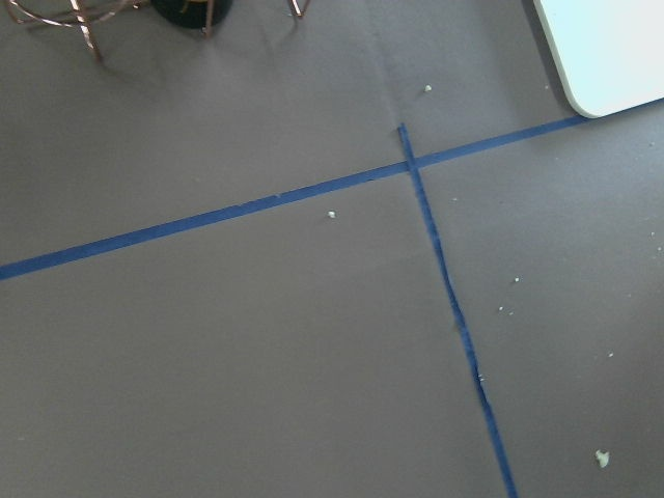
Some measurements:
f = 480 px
### what is distance of the spot at x=591, y=257 to the camera
Roughly 51.5 centimeters.

### I'd like to know the distance between the spot at x=534, y=307 and the spot at x=490, y=347.
6.6 centimeters or so.

### Q: distance between the spot at x=591, y=257 and the spot at x=346, y=48?
Straight line: 33.5 centimeters.

### Less than 20 centimeters from the camera: is that where the spot at x=534, y=307 is? (yes/no)
no

